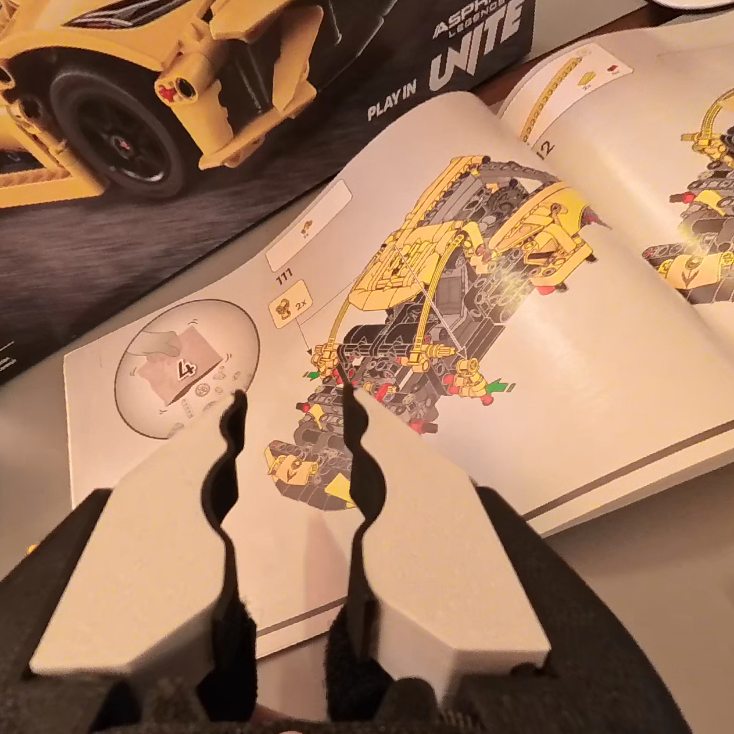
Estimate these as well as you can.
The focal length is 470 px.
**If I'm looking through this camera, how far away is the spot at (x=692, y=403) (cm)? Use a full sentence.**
From where the picture was taken, the spot at (x=692, y=403) is about 14.8 cm away.

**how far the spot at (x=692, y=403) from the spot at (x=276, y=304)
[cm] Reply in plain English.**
Straight-line distance, the spot at (x=692, y=403) to the spot at (x=276, y=304): 17.4 cm.

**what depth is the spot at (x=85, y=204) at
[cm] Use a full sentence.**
Measured from the camera, the spot at (x=85, y=204) is 22.5 cm away.

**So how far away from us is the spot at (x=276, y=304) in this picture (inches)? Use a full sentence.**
The spot at (x=276, y=304) has a depth from the camera of 9.6 in.

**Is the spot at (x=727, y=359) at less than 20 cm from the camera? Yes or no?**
Yes

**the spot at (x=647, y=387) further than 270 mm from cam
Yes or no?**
No

